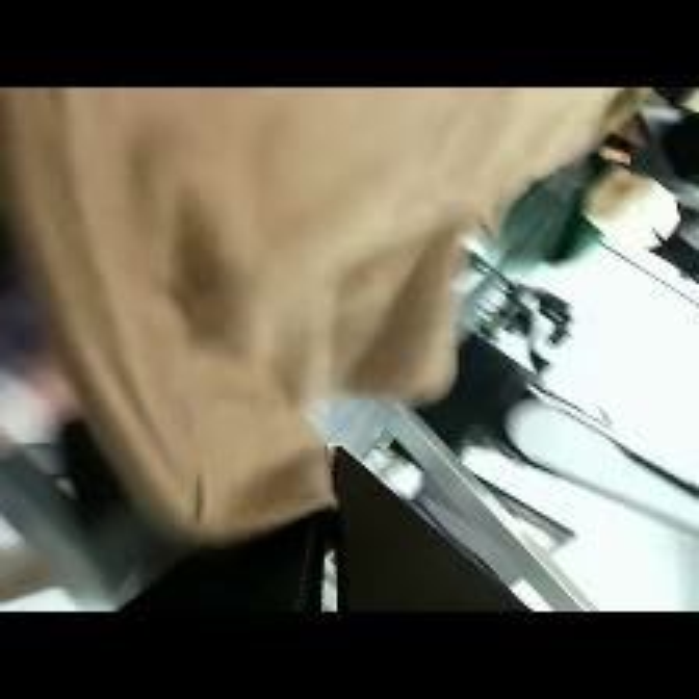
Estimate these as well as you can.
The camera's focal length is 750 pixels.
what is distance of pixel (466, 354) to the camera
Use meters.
It's 0.694 m away.

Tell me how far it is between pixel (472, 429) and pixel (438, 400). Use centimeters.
It comes to 4.1 cm.

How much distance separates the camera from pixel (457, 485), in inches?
Approximately 20.3 in.

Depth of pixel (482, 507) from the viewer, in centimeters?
51.7 cm, roughly.

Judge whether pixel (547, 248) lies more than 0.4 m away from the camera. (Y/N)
Y.

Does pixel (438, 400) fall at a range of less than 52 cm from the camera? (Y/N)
N.

